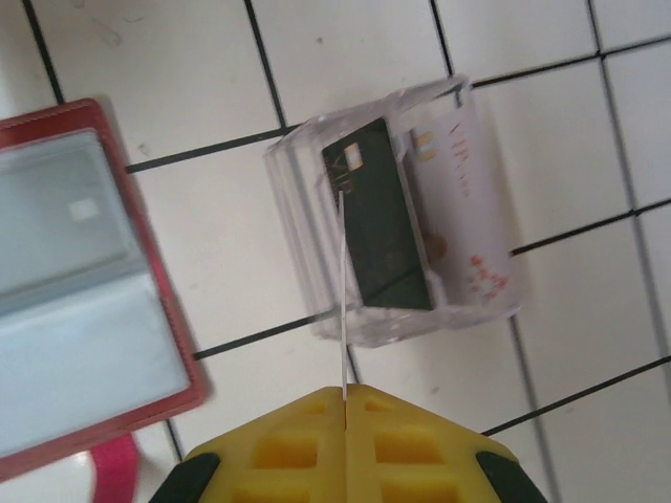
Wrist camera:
Where in the image do you see the white card, and how far from the camera (in metres)? (461, 210), 0.178 m
Give a pixel on a dark card, and its distance along the optical axis in metres. (383, 220), 0.189 m
Where along the depth axis is the point at (298, 137), counting from the camera? Answer in metres. Reply in plain English. 0.217 m, roughly.
